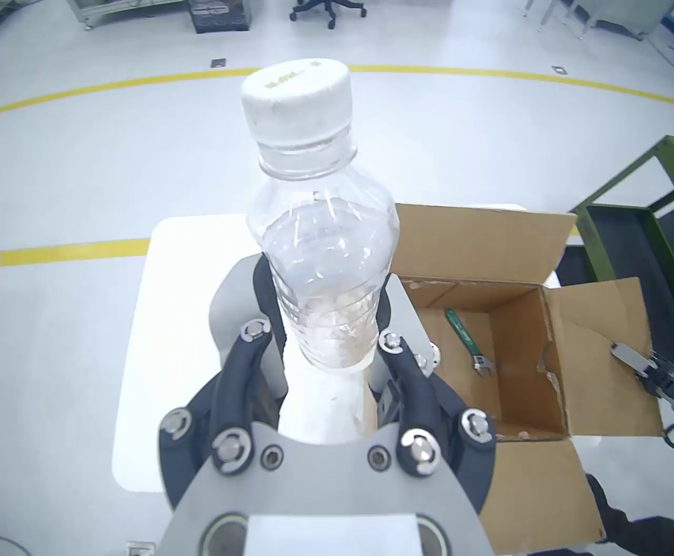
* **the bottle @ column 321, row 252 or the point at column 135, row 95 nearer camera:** bottle @ column 321, row 252
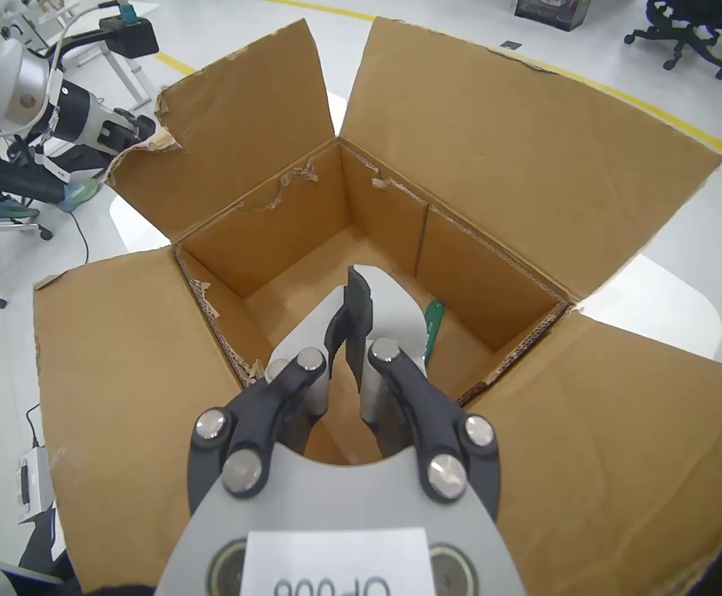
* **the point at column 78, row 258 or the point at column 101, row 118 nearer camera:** point at column 101, row 118
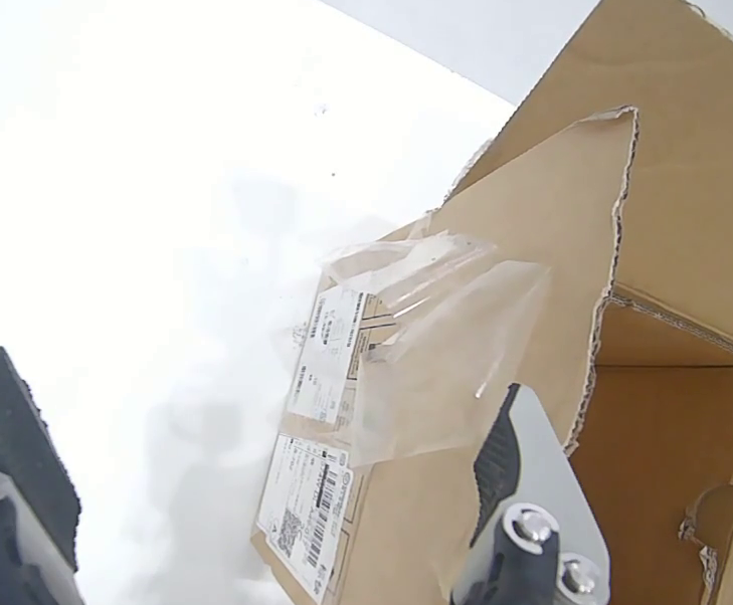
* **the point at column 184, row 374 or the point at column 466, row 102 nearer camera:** point at column 184, row 374
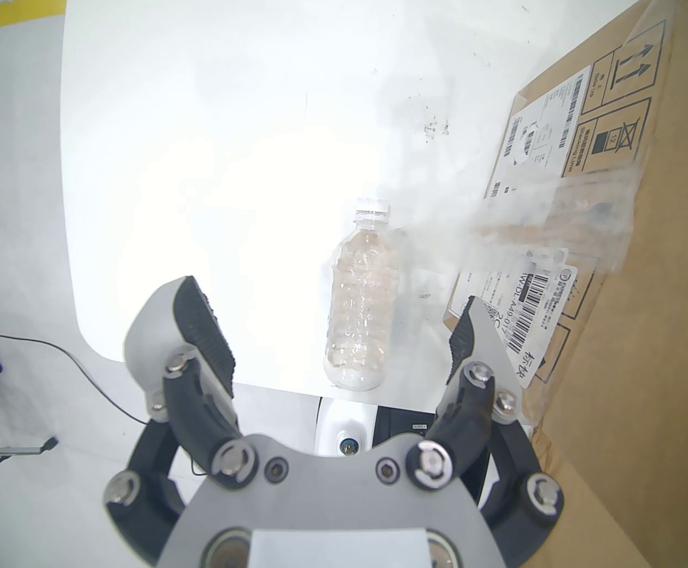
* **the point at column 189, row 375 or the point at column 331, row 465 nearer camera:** point at column 331, row 465
